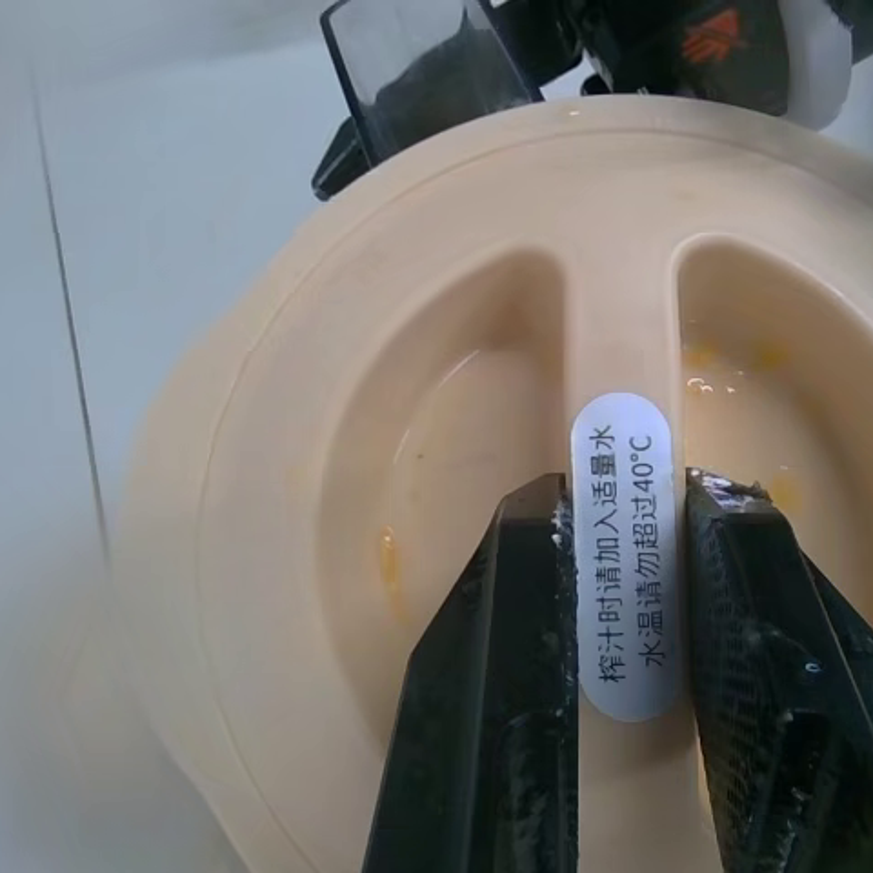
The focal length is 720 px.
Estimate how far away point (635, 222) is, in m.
0.109
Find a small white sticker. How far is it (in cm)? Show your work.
Pixel: (621, 437)
Edges: (620, 393), (631, 720)
Size in the image = √((631 − 620)² + (720 − 393)²) = 327 px
Actual size ≈ 4.1 cm
Depth = focal length × actual size / size in the image = 720 × 4.1 / 327 = 9.0 cm
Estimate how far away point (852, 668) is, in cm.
6.3
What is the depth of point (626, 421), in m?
0.093
